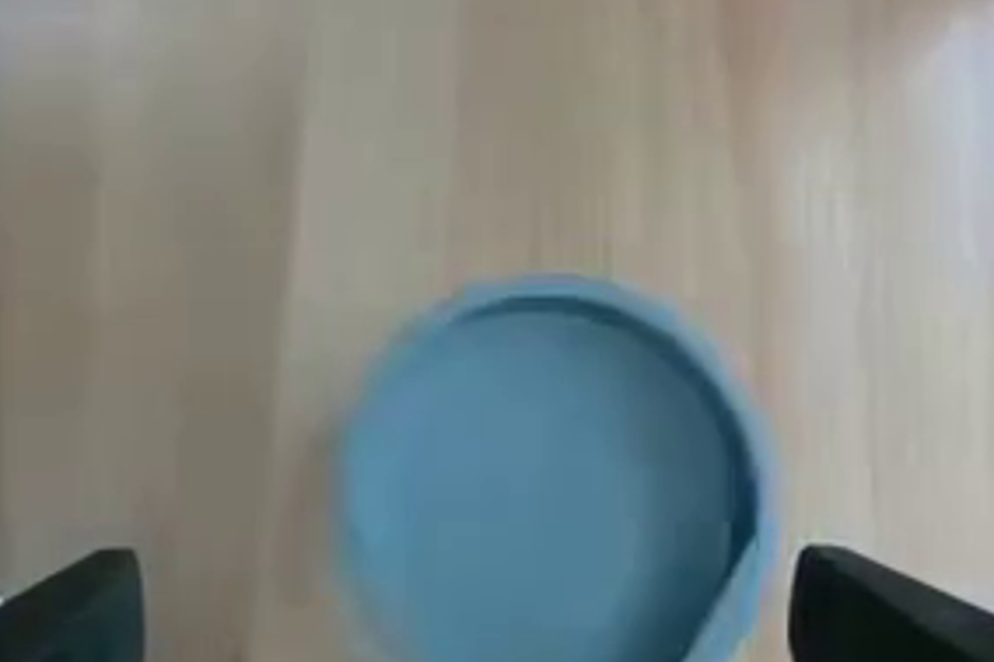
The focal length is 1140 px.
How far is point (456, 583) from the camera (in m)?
0.156
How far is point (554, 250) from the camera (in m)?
0.232
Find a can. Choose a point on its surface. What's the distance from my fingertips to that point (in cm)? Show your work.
Where the fingertips would meet: pixel (497, 619), depth ≈ 10.9 cm
Can: pixel (551, 551), depth ≈ 16.2 cm
Ahead = object depth - fingertip depth = 16.2 - 10.9 = 5.3 cm
Right of the fingertips ≈ 1.3 cm
Down from the fingertips ≈ -0.1 cm
Total distance = sqrt(ahead^2 + right^2 + down^2) = sqrt(5.3^2 + 1.3^2 + (-0.1)^2) = 5.5 cm
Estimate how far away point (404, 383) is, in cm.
16.0
